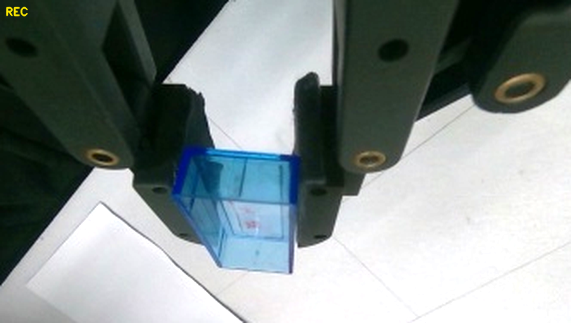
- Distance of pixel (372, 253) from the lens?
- Roughly 20.9 centimetres.
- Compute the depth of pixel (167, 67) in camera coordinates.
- Looks like 18.3 centimetres.
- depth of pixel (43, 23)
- Depth: 4.8 centimetres.
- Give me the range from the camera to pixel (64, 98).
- Looks like 6.2 centimetres.
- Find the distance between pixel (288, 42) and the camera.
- About 16.8 centimetres.
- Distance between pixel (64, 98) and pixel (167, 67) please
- approx 12.8 centimetres
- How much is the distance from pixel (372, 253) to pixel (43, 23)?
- 19.3 centimetres or so.
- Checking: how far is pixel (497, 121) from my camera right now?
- Close to 16.8 centimetres.
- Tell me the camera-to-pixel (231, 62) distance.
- The camera is 17.5 centimetres from pixel (231, 62).
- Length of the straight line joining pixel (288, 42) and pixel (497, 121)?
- Close to 10.0 centimetres.
